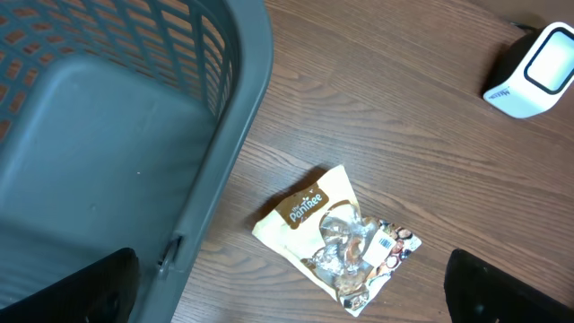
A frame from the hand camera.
> From fingertips to the packet, what's the distance, in centimeters?
~34.2cm.
